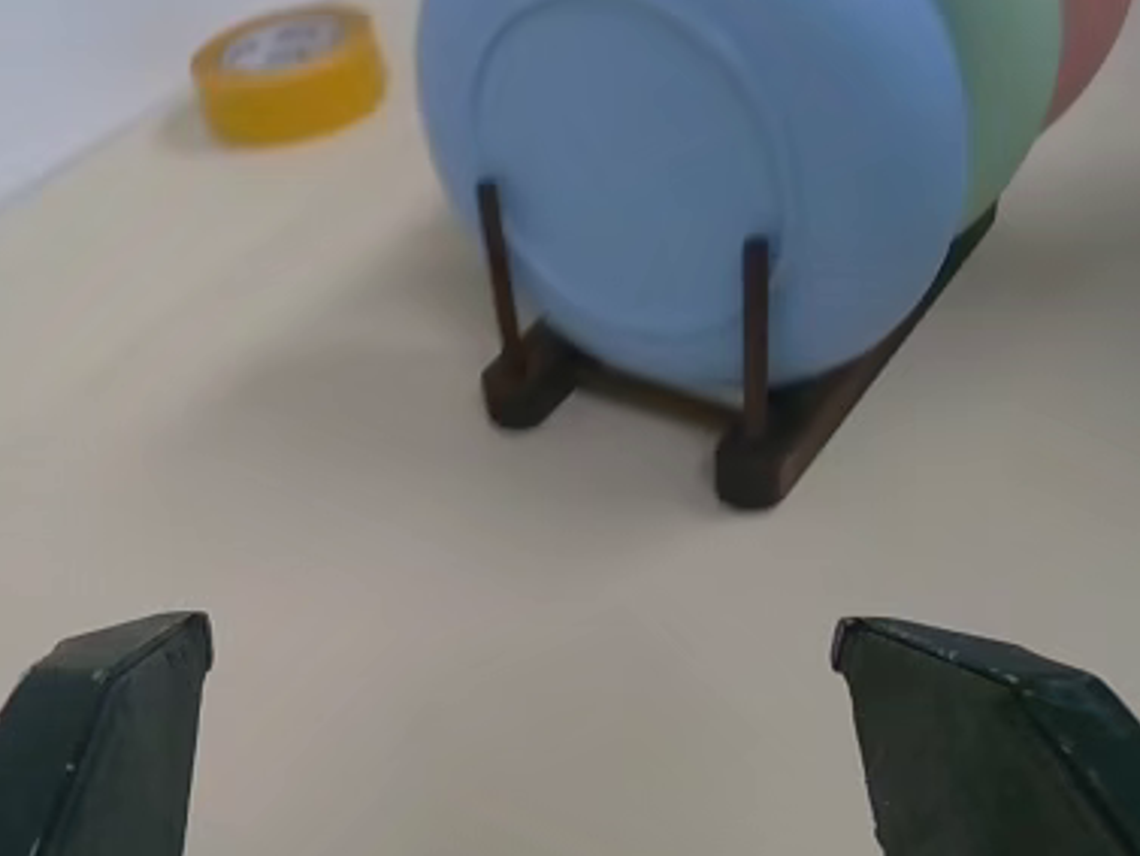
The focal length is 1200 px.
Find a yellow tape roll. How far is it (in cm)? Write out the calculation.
Position in the image: (288, 71)
Edges: (197, 100), (382, 54)
Apparent span = sqrt((382 - 197)^2 + (100 - 54)^2) = 191 px
Physical span: about 9.8 cm
Depth = focal length * physical span / apparent span = 1200 * 9.8 / 191 = 61.6 cm
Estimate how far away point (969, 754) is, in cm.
8.2
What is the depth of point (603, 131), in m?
0.33
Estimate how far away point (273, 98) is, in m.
0.60
